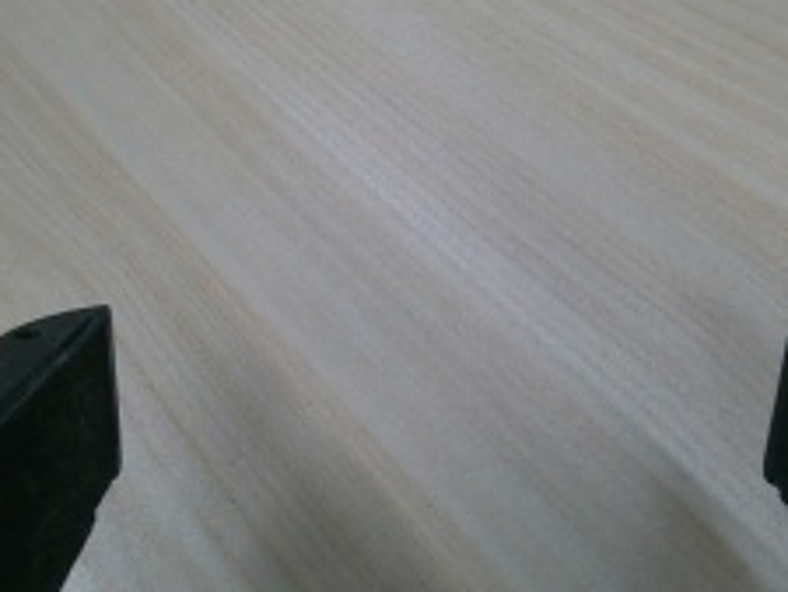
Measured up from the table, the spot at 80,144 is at 0 cm.
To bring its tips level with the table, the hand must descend 2 cm.
